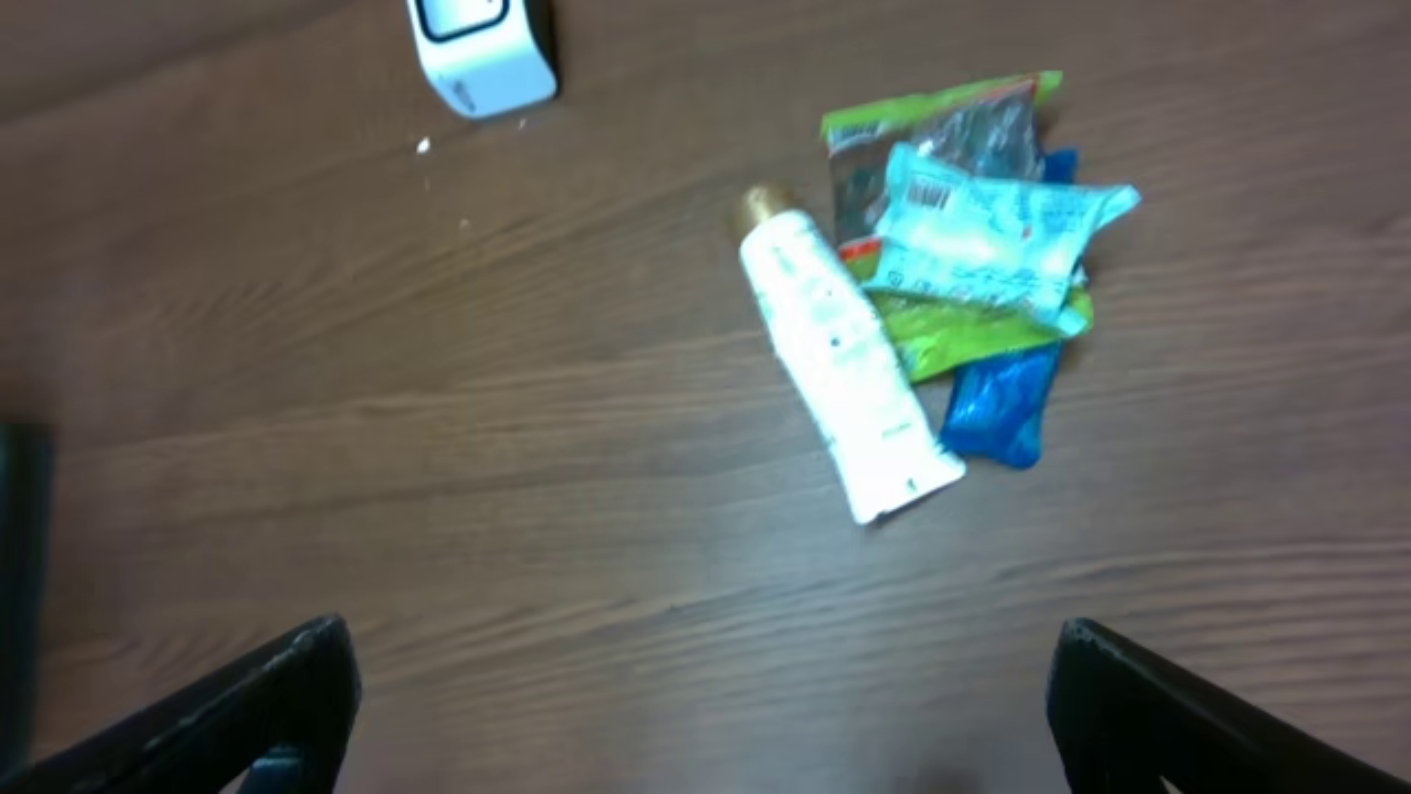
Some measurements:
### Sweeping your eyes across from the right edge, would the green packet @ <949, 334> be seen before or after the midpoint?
before

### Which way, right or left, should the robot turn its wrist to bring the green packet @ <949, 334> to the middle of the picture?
right

